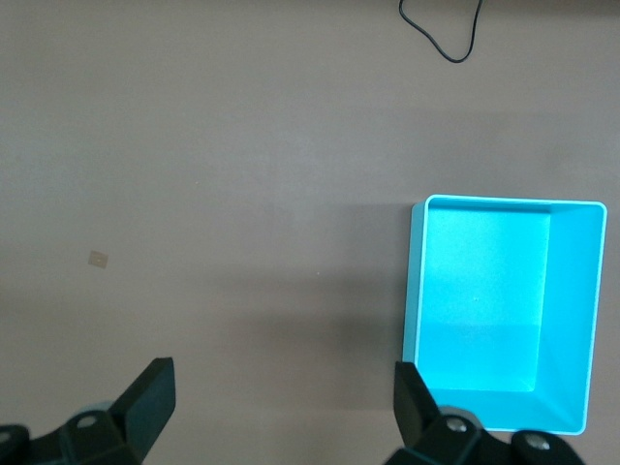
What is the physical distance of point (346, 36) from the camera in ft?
1.88

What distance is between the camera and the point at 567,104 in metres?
0.58

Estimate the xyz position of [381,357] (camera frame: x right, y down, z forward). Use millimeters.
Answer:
(111, 200, 605)

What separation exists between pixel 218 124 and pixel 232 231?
167 mm

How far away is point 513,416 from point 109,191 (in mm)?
701

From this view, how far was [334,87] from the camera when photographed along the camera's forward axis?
577 mm

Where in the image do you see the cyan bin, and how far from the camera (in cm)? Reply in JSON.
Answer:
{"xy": [581, 321], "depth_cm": 51.7}

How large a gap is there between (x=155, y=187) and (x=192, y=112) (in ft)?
0.43

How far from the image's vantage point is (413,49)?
573mm

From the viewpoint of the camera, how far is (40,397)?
24.03 inches

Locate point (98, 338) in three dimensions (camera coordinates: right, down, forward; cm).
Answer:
(-34.8, 17.0, 60.4)

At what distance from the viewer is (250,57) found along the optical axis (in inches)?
22.59

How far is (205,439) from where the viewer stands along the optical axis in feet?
2.02

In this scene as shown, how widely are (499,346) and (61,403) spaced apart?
722mm

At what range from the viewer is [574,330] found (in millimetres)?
528

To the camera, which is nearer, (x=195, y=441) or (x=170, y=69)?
(x=170, y=69)

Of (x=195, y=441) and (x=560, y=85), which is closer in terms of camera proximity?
(x=560, y=85)
